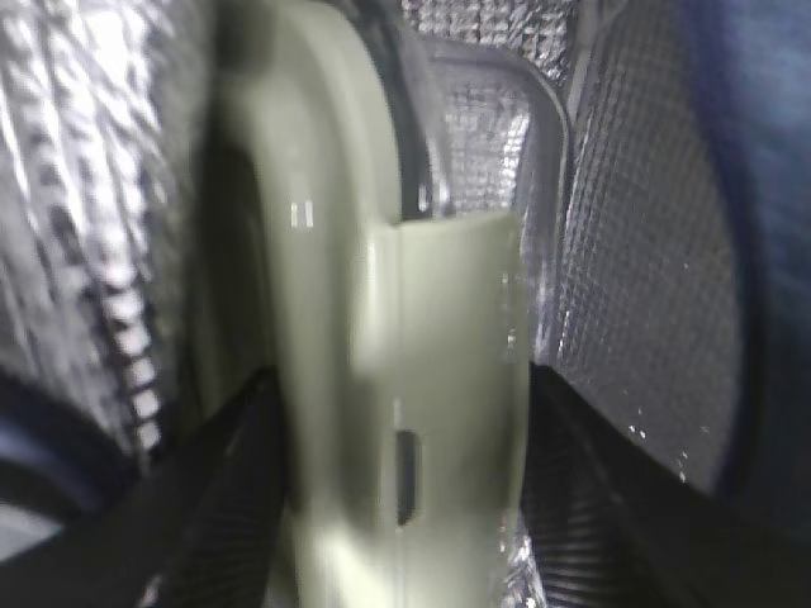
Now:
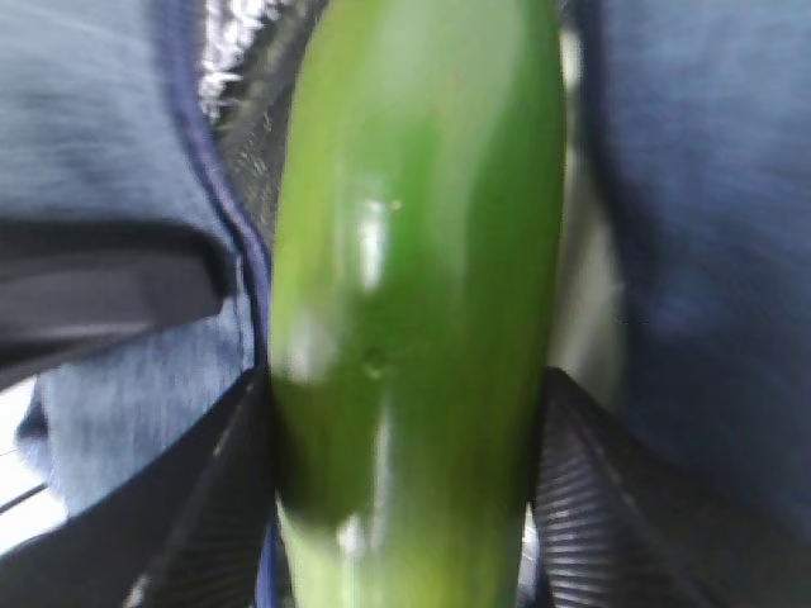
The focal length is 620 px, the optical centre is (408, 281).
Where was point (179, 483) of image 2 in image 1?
on the gripper
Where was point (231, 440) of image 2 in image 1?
on the gripper
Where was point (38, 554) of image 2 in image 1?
on the gripper
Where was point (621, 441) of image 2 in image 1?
on the gripper
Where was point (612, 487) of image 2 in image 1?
on the gripper
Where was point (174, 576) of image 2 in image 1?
on the gripper
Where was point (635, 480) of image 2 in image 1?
on the gripper
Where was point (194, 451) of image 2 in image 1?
on the gripper
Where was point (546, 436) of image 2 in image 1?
on the gripper
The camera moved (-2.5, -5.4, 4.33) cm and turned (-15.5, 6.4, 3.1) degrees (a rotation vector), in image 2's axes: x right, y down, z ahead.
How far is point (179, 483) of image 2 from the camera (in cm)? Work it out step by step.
Match in image 1: it moves with the camera, so can't triangulate
Estimated depth: about 8.0 cm
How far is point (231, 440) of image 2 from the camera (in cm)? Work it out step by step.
Match in image 1: it moves with the camera, so can't triangulate
Estimated depth: about 9.0 cm
